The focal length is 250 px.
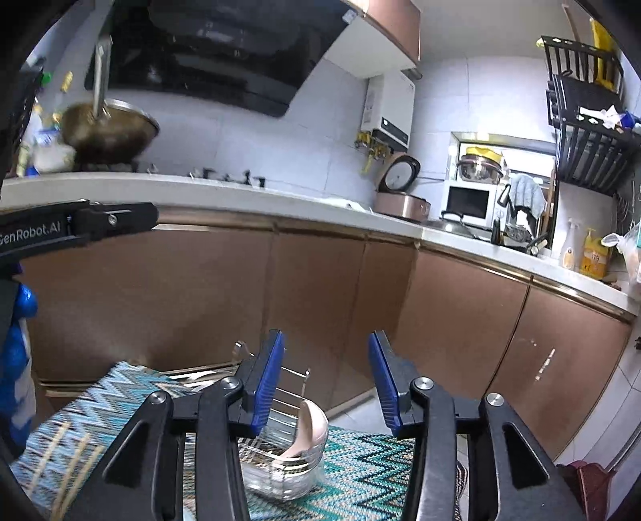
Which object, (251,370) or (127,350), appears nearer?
(251,370)

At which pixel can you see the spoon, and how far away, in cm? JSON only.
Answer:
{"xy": [306, 432], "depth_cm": 18.4}

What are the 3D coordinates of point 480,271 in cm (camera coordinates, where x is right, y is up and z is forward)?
(51.3, 0.7, 70.9)

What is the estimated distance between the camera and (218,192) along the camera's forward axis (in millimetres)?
381

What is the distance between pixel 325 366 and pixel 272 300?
1.070 ft

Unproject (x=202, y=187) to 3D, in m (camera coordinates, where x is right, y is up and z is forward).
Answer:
(-0.207, 0.144, 0.360)

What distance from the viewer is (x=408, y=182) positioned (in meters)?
1.41

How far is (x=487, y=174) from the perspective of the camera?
3.581 ft

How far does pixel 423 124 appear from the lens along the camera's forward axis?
1.35 m

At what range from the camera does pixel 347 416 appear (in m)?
0.92

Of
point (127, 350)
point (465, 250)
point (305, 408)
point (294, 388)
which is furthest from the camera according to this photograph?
point (465, 250)

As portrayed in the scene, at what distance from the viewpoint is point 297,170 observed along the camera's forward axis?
3.610 ft

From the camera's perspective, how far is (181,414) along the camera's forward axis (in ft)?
0.20

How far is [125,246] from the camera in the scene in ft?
0.99

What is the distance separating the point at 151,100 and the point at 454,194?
156.1cm

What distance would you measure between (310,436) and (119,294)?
379 mm

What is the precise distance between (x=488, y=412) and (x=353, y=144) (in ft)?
4.71
